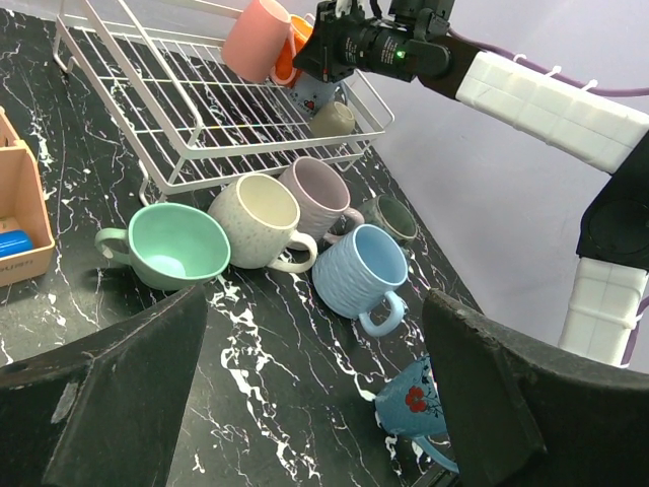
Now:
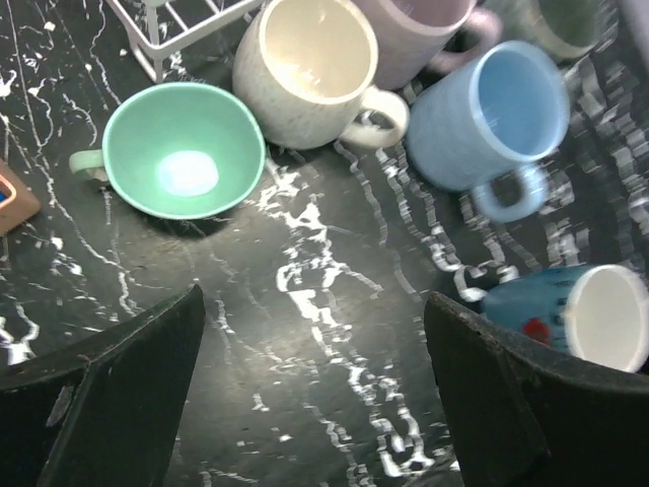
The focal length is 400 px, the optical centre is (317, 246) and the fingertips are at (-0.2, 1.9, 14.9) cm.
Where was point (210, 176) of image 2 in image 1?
[180, 273]
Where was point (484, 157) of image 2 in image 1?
[364, 282]
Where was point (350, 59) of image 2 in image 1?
[283, 214]
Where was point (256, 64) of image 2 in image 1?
[232, 201]
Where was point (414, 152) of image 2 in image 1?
[317, 287]
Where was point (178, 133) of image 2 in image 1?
[167, 239]
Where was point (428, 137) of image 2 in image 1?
[327, 274]
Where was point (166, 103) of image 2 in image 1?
[168, 216]
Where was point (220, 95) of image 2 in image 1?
[204, 216]
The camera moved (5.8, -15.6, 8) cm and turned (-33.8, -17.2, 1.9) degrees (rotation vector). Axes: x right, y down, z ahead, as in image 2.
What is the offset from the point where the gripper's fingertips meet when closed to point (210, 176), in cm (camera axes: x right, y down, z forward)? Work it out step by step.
In image 1: (180, 273)
Lens distortion: small
With the camera's turn undone = (180, 273) rotated by (33.8, 17.2, -1.9) degrees = (295, 23)
Disparity in y = 23 - 176 = -153 px
Pixels from centre = 23 - 246 = -223 px
Depth = (focal length · move down - pixels from centre · move ahead) / disparity = (400 · (-15.6) - (-223) · 8) / (-153) = (-6240 - (-1784)) / (-153) = -4456 / (-153) = 29.1 cm
Right of the camera = (x - centre x) · depth / focal length = (210 - 317) · 29.1 / 400 = -7.8 cm
Down from the camera = (y - centre y) · depth / focal length = (176 - 246) · 29.1 / 400 = -5.1 cm
Offset = (right, down, depth) - fingertips = (-7.8, -5.1, 29.1) - (-0.2, 1.9, 14.9) = (-7.6, -7.0, 14.2) cm
Between the fingers? no
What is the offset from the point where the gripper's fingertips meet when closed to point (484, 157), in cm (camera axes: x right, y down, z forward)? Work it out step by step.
In image 1: (364, 282)
Lens distortion: small
With the camera's turn undone = (364, 282) rotated by (33.8, 17.2, -1.9) degrees = (512, 12)
Disparity in y = 12 - 157 = -145 px
Pixels from centre = 12 - 246 = -234 px
Depth = (focal length · move down - pixels from centre · move ahead) / disparity = (400 · (-15.6) - (-234) · 8) / (-145) = (-6240 - (-1872)) / (-145) = -4368 / (-145) = 30.1 cm
Right of the camera = (x - centre x) · depth / focal length = (484 - 317) · 30.1 / 400 = 12.6 cm
Down from the camera = (y - centre y) · depth / focal length = (157 - 246) · 30.1 / 400 = -6.7 cm
Offset = (right, down, depth) - fingertips = (12.6, -6.7, 30.1) - (-0.2, 1.9, 14.9) = (12.8, -8.6, 15.2) cm
Between the fingers? no
